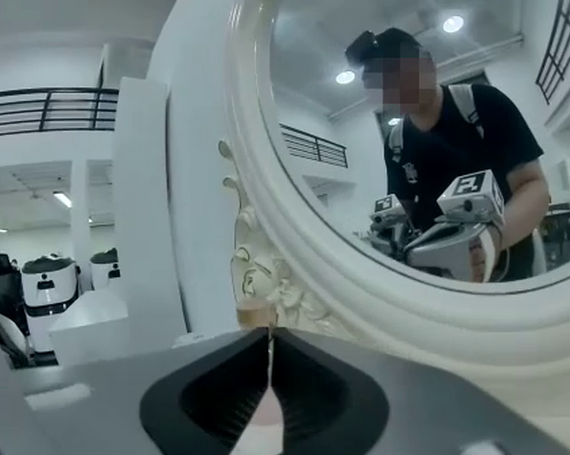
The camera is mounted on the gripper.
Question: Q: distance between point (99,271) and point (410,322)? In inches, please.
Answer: 95.2 inches

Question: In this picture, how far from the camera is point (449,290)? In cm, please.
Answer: 12.9 centimeters

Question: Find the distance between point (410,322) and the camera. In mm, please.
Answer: 129 millimeters

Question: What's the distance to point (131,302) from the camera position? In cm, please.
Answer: 69.9 centimeters

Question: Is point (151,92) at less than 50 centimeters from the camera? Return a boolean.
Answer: False

